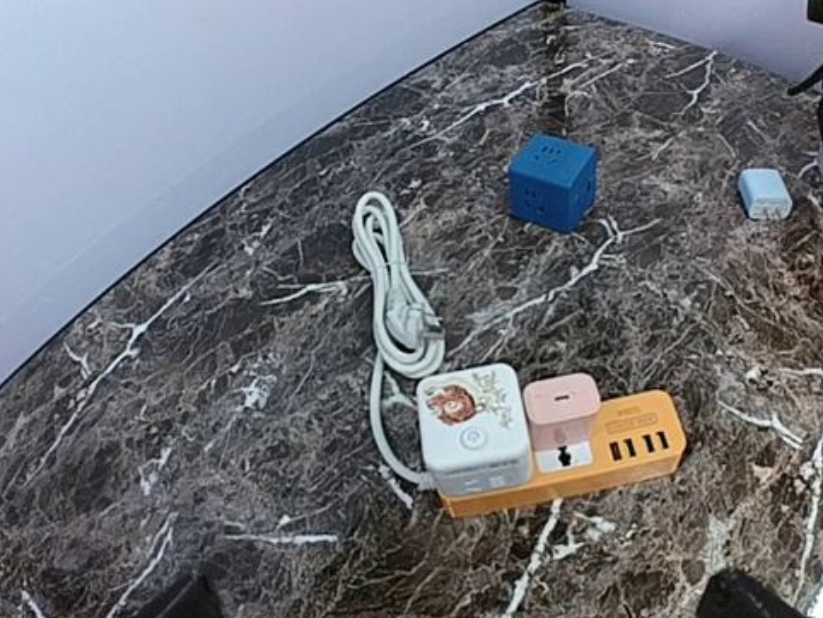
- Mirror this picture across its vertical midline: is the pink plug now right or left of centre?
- left
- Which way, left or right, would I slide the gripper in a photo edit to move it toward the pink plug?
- right
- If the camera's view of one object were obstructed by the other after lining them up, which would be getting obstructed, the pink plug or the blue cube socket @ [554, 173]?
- the blue cube socket
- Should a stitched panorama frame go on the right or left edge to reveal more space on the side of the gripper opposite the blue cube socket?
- left
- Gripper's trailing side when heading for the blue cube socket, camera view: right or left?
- left
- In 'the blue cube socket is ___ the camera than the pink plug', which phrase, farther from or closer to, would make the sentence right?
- farther from
